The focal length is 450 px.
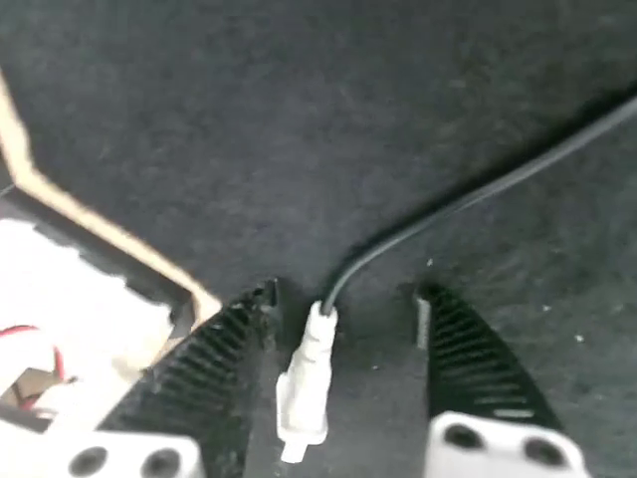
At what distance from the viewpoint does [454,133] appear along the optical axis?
94 millimetres

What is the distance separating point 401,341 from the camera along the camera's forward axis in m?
0.128

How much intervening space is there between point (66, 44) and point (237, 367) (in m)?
0.081

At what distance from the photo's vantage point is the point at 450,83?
8.9 centimetres

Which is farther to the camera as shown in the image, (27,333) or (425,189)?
(27,333)

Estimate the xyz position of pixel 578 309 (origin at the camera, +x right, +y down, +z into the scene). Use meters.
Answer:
(0.064, 0.019, 0.110)

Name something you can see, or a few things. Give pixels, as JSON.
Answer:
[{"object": "small white cable connector", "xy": [304, 383]}]

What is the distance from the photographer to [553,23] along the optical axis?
0.080 meters

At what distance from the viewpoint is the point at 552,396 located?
126mm

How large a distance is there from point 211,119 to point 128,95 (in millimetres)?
20

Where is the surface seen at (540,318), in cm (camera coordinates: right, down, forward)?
(5.7, 2.1, 11.3)

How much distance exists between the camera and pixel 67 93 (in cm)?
10.7

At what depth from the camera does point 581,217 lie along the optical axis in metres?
0.098

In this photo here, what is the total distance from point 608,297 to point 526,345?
0.077 ft

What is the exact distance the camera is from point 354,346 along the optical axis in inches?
5.23

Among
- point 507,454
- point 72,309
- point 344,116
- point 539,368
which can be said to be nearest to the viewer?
point 507,454

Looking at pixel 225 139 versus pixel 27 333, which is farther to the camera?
pixel 27 333

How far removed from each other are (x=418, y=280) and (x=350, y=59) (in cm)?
5.6
